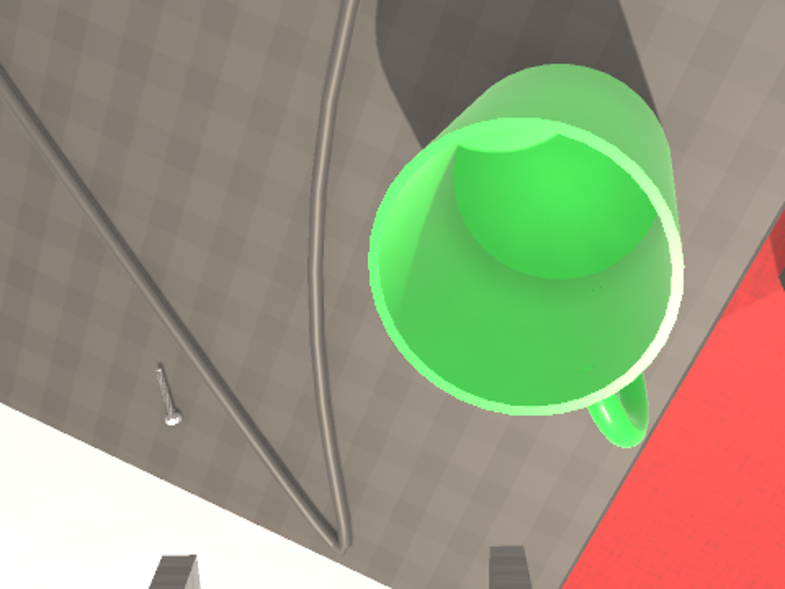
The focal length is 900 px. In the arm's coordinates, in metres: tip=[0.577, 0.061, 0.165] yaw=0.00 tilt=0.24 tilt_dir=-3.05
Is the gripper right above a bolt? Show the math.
Bolt: at (172, 414)
Where the gripper would land: (542, 163)
Error right in the image ≈ -0.170 m
Error up in the image ≈ -0.125 m
Image right, in the arm's axes = (cos(yaw), sin(yaw)) = (cos(0.00), sin(0.00)) = (1.000, 0.000)
Image up, in the arm's axes = (-sin(yaw), cos(yaw)) = (0.000, 1.000)
Move = error right * image right + error up * image up = -0.170 * (1.000, 0.000) + (-0.125) * (0.000, 1.000) = (-0.170, -0.125) m
New position = tip + move = (0.577, 0.061) + (-0.170, -0.125) = (0.407, -0.064) m
Distance to move = sqrt((-0.170)^2 + (-0.125)^2) = 0.211 m
Lined up (within 0.02 m)? 0.211 >= 0.02, so no
